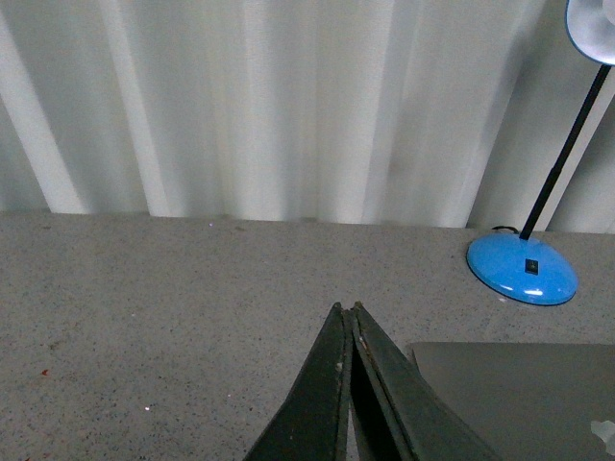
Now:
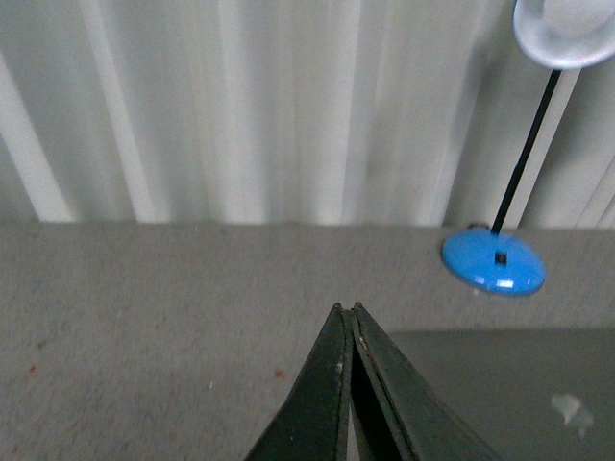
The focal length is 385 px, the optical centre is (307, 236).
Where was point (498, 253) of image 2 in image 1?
[529, 260]
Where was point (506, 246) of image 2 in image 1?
[535, 252]
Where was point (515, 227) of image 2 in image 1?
[543, 231]
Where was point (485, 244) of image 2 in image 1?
[513, 249]
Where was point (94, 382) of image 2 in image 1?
[108, 388]
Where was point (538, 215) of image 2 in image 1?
[567, 220]
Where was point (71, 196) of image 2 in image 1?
[83, 187]
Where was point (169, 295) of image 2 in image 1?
[184, 295]
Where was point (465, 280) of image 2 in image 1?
[492, 287]
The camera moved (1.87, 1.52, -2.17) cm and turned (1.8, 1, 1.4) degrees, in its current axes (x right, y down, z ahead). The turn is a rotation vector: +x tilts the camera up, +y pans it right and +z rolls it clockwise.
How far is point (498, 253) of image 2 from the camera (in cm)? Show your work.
Same point in image 1: (529, 260)
Lens distortion: small
With the camera's turn undone = (529, 260) rotated by (-1.8, -1, -1.4) degrees = (521, 267)
Shift in x = 521 - 498 = 23 px
Pixels from centre = 521 - 307 = 214 px
Depth = (focal length × move right - pixels from centre × move ahead) / shift = (385 × 1.87 - 214 × (-2.17)) / 23 = (719.95 - (-464.38)) / 23 = 1184.33 / 23 = 51.5 cm
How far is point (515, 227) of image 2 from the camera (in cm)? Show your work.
Same point in image 1: (543, 231)
Lens distortion: small
With the camera's turn undone = (543, 231) rotated by (-1.8, -1, -1.4) degrees = (534, 237)
Shift in x = 534 - 515 = 19 px
Pixels from centre = 534 - 307 = 227 px
Depth = (focal length × move right - pixels from centre × move ahead) / shift = (385 × 1.87 - 227 × (-2.17)) / 19 = (719.95 - (-492.59)) / 19 = 1212.54 / 19 = 63.8 cm
